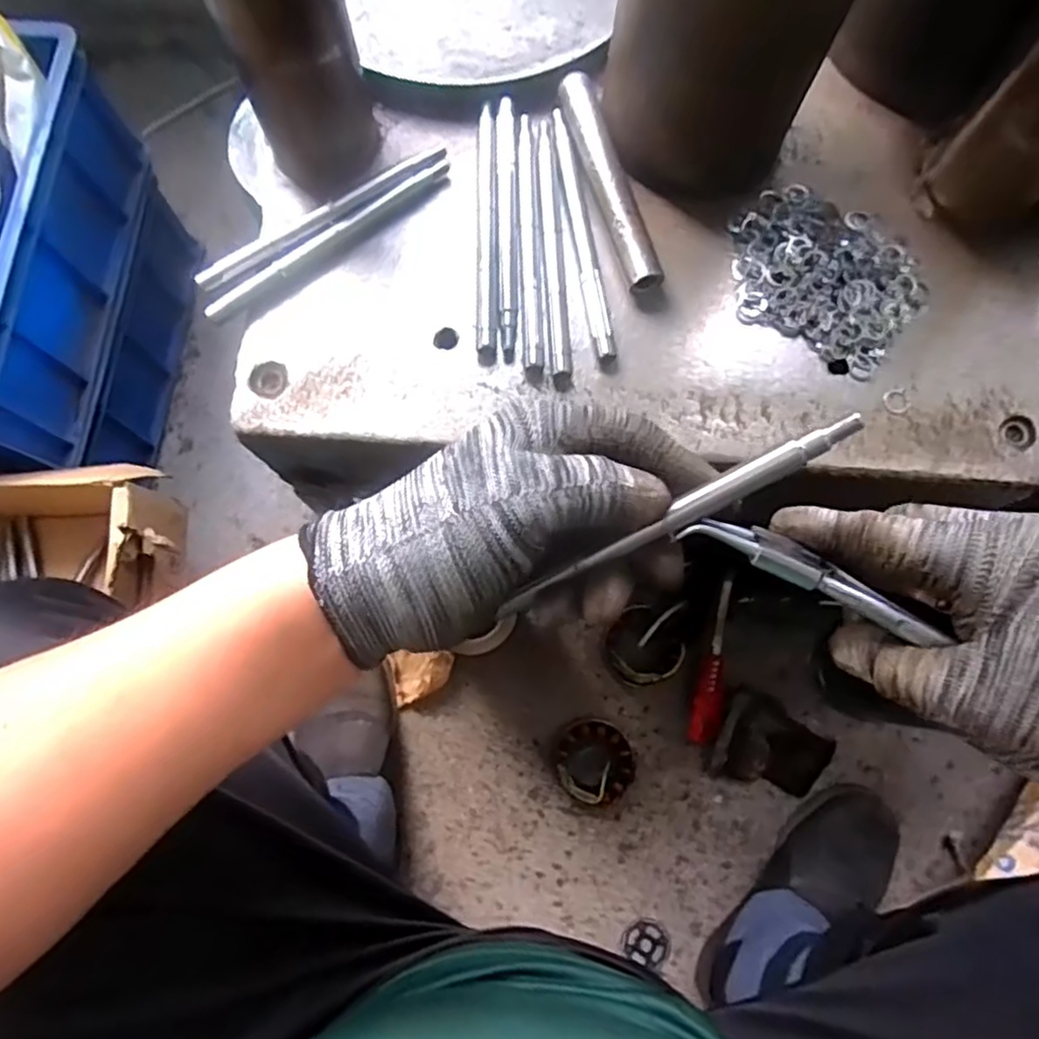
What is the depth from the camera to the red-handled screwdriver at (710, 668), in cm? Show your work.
Opposite edges: (729, 571), (702, 746)
Actual span across the view ≈ 19.6 cm
Apparent span = √((729 − 702)² + (746 − 571)²) = 177 px
Focal length ≈ 690 px
Distance = focal length × actual span ÷ apparent span = 690 × 19.6 ÷ 177 = 76.4 cm
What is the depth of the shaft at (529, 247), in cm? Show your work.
Opposite edges: (528, 116), (532, 378)
Actual span across the view ≈ 15.2 cm
Apparent span = √((532 − 528)² + (378 − 116)²) = 262 px
Distance = focal length × actual span ÷ apparent span = 690 × 15.2 ÷ 262 = 40.0 cm
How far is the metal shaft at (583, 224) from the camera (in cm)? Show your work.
Opposite edges: (556, 109), (608, 368)
Actual span across the view ≈ 15.4 cm
Apparent span = √((608 − 556)² + (368 − 109)²) = 264 px
Distance = focal length × actual span ÷ apparent span = 690 × 15.4 ÷ 264 = 40.2 cm
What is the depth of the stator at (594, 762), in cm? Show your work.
Opposite edges: (594, 718), (594, 807)
Actual span across the view ≈ 9.6 cm
Apparent span = 807 − 718 = 89 px
Distance = focal length × actual span ÷ apparent span = 690 × 9.6 ÷ 89 = 74.4 cm
